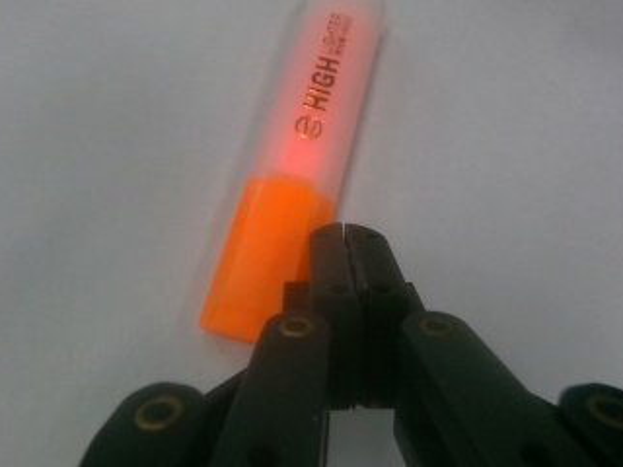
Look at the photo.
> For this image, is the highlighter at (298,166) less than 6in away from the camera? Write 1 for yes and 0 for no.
1
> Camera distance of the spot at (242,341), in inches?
4.1in.
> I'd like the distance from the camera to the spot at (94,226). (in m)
0.110m.
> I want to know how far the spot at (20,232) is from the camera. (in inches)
4.2in.
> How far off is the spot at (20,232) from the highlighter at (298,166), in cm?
7.5cm.
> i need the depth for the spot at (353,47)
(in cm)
12.4cm.
